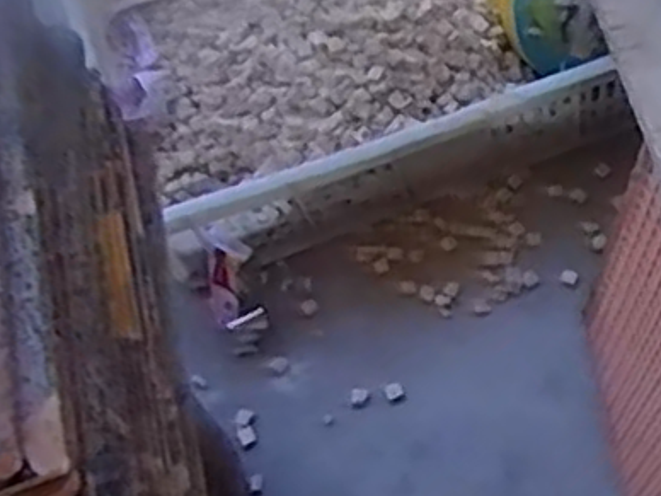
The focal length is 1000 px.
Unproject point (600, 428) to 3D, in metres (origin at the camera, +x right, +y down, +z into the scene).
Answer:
(0.251, 0.170, 0.920)

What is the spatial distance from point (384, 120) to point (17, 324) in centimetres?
54.7

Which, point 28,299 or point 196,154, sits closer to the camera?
point 28,299

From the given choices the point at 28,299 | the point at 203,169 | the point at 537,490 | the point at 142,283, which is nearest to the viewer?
the point at 28,299

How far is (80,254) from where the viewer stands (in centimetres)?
60.3

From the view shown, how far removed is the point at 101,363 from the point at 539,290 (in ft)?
1.85

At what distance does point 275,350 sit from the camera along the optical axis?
1.05 metres

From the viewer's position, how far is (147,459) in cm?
58.2

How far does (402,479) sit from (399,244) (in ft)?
0.83

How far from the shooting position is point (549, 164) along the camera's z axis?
108.9 cm

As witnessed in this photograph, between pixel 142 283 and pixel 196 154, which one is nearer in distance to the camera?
pixel 142 283

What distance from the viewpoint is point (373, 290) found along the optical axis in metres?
1.07

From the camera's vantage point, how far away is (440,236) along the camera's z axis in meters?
1.08

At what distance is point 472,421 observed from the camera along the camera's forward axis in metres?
0.97

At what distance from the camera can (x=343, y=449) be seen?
99.3 cm

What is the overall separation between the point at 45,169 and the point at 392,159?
18.72 inches

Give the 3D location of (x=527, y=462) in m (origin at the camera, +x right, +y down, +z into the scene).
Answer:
(0.184, 0.201, 0.935)

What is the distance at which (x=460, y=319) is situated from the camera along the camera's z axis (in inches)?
41.19

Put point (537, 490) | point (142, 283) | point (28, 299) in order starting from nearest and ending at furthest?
point (28, 299), point (142, 283), point (537, 490)

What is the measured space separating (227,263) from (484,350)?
10.38 inches

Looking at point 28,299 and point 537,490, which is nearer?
point 28,299

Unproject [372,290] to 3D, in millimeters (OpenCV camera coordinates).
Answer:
(46, 44, 1071)

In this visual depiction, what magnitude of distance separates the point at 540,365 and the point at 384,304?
0.18 metres
